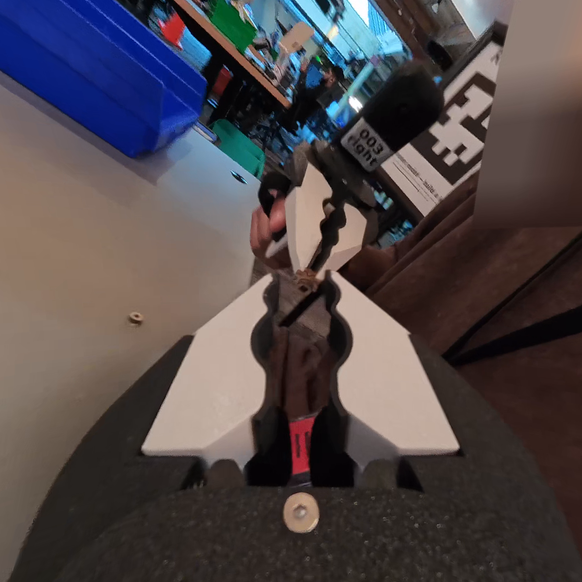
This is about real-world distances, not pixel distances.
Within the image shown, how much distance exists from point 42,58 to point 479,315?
506 mm

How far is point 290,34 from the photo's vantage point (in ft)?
7.179

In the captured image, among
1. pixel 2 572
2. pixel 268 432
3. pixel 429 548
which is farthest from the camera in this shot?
pixel 2 572

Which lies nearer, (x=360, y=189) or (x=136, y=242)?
(x=360, y=189)

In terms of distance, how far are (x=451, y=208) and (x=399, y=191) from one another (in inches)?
10.65

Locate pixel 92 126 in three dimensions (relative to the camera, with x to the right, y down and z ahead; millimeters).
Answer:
(-237, -195, 381)

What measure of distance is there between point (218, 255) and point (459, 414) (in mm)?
339

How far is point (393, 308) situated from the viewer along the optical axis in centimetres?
31.5

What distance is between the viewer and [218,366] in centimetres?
8.3

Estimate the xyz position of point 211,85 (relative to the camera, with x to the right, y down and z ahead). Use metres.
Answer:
(-0.396, -1.038, 1.598)

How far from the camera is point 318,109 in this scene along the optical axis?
3580 mm

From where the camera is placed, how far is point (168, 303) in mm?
271

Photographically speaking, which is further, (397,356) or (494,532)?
(397,356)

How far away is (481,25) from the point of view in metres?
3.280

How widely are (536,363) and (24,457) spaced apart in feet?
0.988

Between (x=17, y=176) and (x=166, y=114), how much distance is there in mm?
334

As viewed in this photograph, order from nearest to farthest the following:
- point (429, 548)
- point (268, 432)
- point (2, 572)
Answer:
point (429, 548) → point (268, 432) → point (2, 572)

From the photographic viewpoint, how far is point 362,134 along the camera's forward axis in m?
0.251

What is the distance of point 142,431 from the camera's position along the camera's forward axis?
6.7cm

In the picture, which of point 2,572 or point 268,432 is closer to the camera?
point 268,432

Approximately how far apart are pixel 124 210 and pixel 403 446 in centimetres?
34.5

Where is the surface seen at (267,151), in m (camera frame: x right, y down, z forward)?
(-0.277, -1.710, 3.804)

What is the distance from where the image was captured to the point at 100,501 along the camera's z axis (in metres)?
0.054
